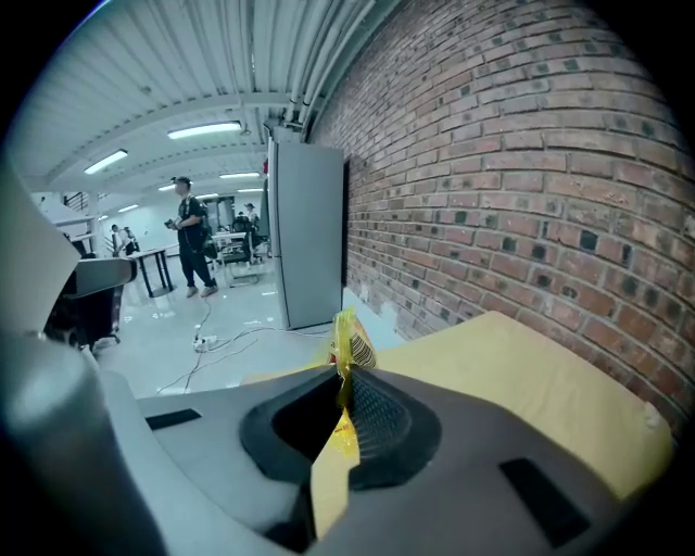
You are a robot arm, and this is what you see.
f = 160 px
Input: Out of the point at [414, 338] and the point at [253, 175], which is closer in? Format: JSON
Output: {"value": "point at [414, 338]"}
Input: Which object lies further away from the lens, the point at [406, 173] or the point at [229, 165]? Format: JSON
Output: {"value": "point at [229, 165]"}
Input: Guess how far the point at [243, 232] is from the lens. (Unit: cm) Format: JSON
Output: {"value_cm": 300}
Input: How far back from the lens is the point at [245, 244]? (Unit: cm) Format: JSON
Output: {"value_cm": 240}
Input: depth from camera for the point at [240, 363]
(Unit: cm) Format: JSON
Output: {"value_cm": 101}
